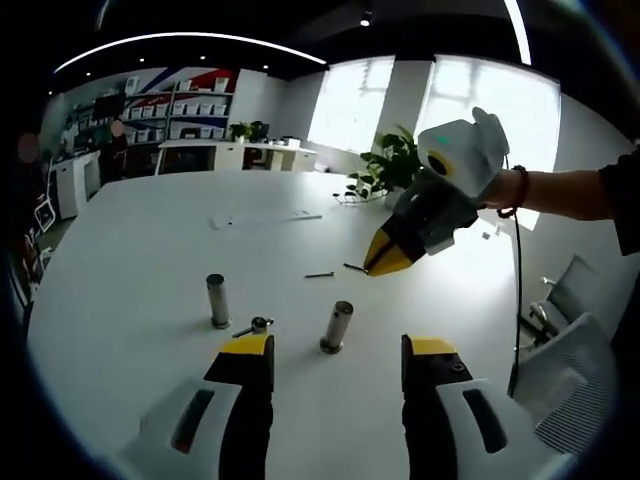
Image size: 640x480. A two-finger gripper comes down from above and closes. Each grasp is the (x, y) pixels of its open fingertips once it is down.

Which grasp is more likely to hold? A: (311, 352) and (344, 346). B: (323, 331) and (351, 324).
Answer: B

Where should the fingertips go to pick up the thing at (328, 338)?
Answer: [[319, 336], [353, 318]]

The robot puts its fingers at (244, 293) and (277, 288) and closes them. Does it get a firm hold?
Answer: No

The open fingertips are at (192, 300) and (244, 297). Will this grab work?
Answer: Yes

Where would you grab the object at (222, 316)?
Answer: [[200, 302], [236, 299]]

